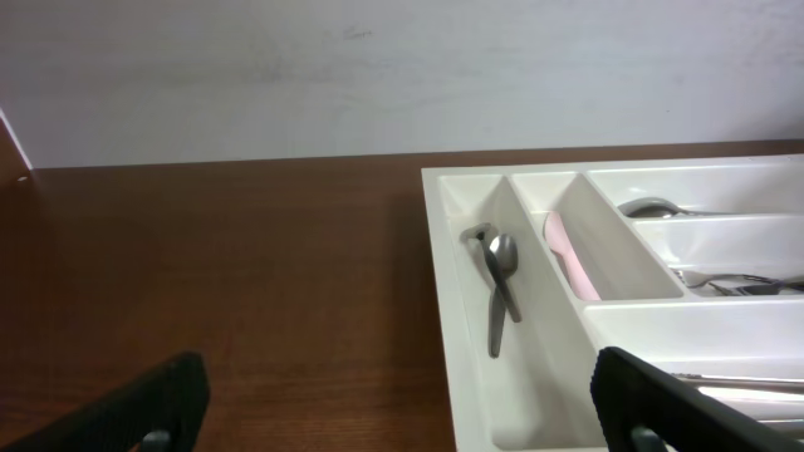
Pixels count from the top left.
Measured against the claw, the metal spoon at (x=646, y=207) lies right.
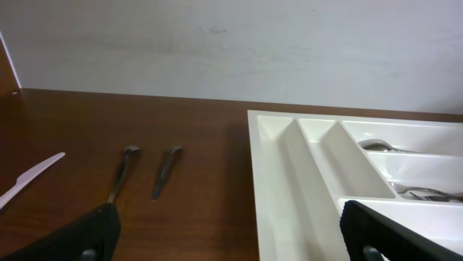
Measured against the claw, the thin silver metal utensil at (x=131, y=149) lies left.
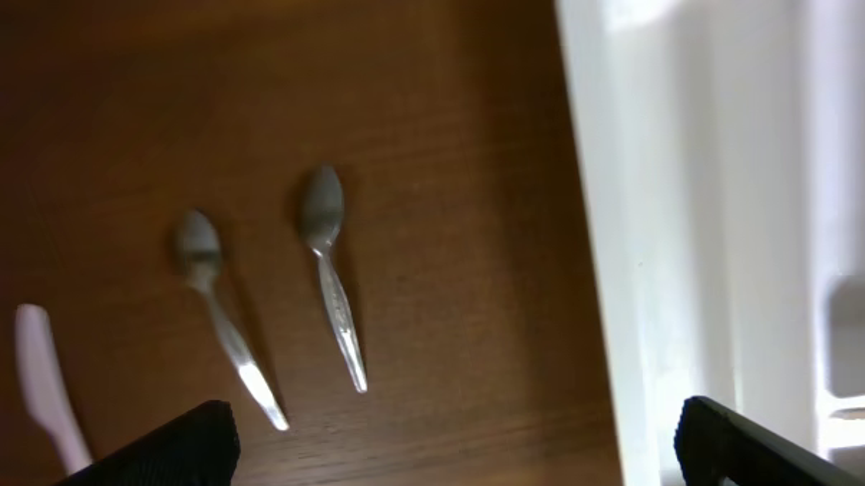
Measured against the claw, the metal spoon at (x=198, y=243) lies left.
